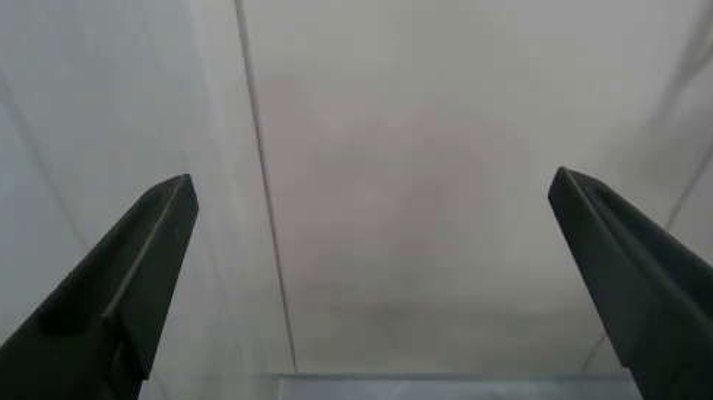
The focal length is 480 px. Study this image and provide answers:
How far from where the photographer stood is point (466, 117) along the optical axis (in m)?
0.52

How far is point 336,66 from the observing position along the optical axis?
487mm

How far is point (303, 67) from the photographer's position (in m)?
0.49

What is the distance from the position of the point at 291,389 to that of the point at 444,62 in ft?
1.89

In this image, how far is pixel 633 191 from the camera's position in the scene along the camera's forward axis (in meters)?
0.58

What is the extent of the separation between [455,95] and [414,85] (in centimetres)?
4.5

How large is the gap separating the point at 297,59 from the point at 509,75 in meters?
0.22

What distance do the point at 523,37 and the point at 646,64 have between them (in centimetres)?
13.4

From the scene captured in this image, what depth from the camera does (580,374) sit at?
0.83m

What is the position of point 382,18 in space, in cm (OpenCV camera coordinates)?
(2.4, -17.4, 45.9)

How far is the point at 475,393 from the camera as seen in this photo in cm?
79.4

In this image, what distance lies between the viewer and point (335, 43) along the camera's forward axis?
473 mm

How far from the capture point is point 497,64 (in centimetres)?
48.5

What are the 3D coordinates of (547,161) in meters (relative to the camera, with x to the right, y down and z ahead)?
(0.218, -0.044, 0.552)

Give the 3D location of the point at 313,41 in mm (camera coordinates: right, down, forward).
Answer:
(-43, -157, 472)

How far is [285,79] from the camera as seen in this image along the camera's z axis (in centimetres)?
49.5

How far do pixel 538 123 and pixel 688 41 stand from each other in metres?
0.15

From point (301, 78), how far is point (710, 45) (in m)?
0.41
